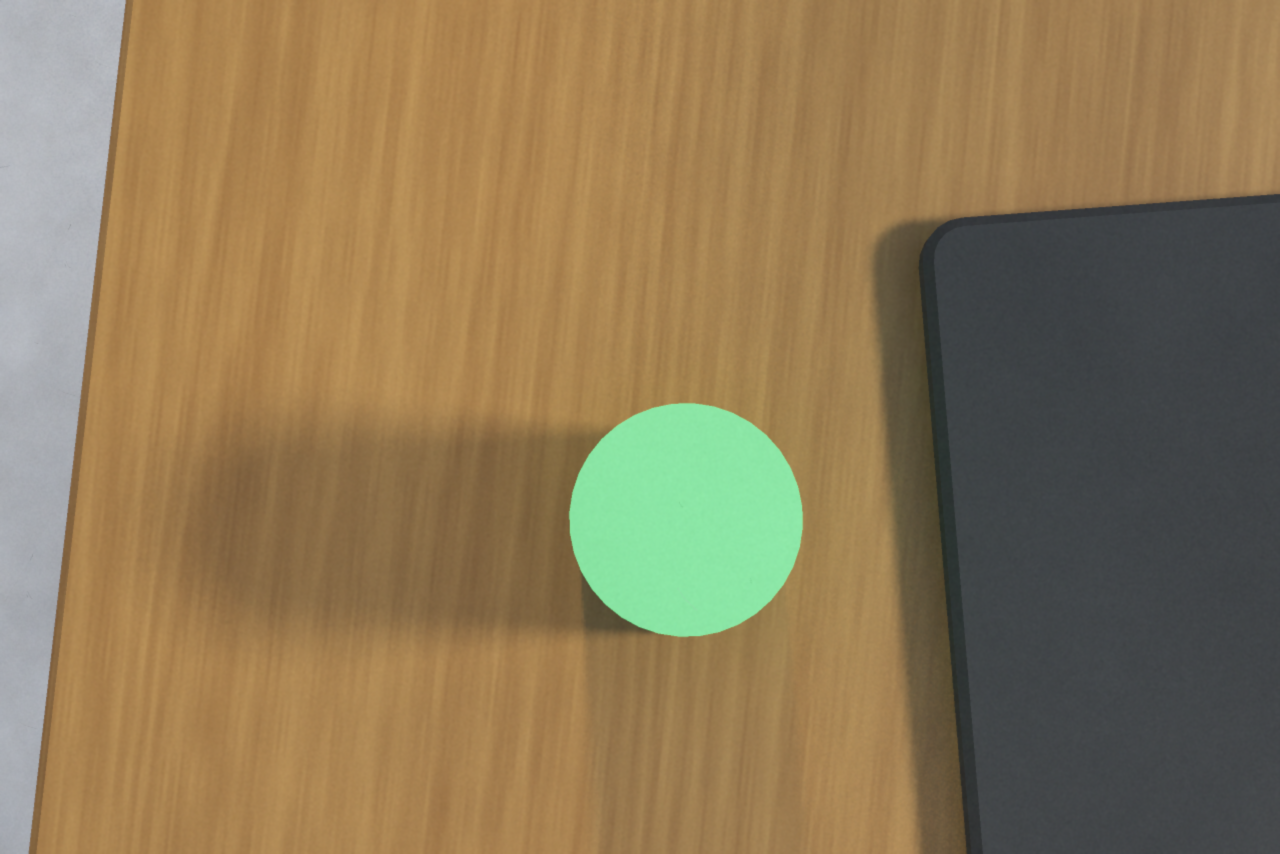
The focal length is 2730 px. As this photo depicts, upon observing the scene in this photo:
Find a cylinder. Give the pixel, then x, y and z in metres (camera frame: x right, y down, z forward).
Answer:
(686, 519), at (0.008, 0.016, 0.471)

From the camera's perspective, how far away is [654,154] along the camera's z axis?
0.551 meters

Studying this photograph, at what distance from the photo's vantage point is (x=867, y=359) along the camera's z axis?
54.8 centimetres

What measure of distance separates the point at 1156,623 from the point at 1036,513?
0.032 meters

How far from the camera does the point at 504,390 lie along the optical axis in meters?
0.547

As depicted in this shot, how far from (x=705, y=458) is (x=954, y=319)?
3.40 inches

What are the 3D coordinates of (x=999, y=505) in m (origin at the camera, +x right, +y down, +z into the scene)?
(0.070, 0.015, 0.534)

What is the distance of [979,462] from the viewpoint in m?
0.534

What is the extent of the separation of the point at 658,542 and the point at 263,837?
0.122 metres

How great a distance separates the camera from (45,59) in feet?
4.115

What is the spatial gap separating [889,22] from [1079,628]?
128 mm

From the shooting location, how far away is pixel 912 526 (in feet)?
1.790

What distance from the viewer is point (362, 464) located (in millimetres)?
546

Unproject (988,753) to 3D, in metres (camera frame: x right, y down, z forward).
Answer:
(0.068, 0.063, 0.531)

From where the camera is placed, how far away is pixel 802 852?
21.30 inches
